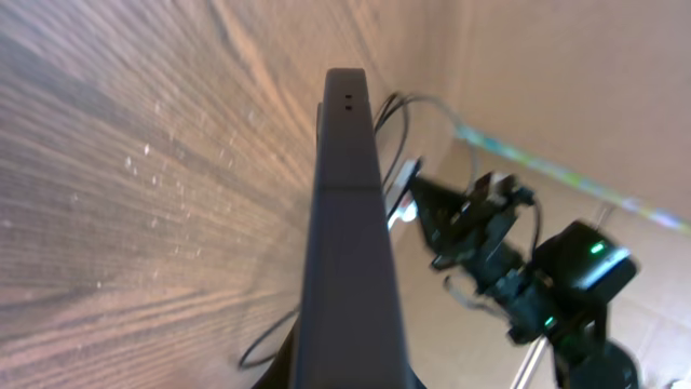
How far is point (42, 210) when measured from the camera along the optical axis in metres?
0.148

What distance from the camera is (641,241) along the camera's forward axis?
887 mm

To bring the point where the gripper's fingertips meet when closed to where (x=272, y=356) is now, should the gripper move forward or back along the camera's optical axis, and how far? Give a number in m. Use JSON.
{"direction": "back", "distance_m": 0.021}

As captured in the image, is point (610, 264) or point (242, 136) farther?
point (610, 264)

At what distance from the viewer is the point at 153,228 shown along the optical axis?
206mm

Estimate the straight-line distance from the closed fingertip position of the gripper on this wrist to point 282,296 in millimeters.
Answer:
357

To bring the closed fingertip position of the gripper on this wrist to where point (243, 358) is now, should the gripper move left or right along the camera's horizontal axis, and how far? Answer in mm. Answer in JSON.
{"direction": "left", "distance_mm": 18}

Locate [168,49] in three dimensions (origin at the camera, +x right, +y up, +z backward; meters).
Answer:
(-0.084, 0.069, -0.164)

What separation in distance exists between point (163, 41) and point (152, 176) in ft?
0.230

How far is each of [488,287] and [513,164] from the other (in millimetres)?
749

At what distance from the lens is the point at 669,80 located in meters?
0.529

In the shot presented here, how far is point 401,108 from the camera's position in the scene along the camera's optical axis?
495 mm

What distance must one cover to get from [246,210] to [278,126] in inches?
2.80

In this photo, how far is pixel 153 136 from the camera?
0.586 ft

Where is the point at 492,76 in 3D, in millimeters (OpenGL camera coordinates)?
(307, 249, -733)

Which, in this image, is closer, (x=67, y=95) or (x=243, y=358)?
(x=243, y=358)

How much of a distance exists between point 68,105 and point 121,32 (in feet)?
0.119

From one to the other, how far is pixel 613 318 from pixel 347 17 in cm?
99.2

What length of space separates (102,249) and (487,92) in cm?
80.3

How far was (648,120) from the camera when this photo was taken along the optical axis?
0.617 meters

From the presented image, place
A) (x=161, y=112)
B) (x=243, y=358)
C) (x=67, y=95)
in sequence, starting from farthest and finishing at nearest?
(x=161, y=112) → (x=67, y=95) → (x=243, y=358)

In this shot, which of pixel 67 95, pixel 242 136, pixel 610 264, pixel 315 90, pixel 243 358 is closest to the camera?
pixel 243 358

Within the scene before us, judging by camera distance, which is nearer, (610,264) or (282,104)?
(282,104)

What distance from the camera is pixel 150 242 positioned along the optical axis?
20.9 cm

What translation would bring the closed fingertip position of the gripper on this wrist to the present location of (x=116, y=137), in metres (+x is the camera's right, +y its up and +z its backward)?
(-0.106, 0.060, -0.066)

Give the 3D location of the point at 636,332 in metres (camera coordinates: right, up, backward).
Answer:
(0.706, -0.334, -0.845)

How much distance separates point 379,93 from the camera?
0.406m
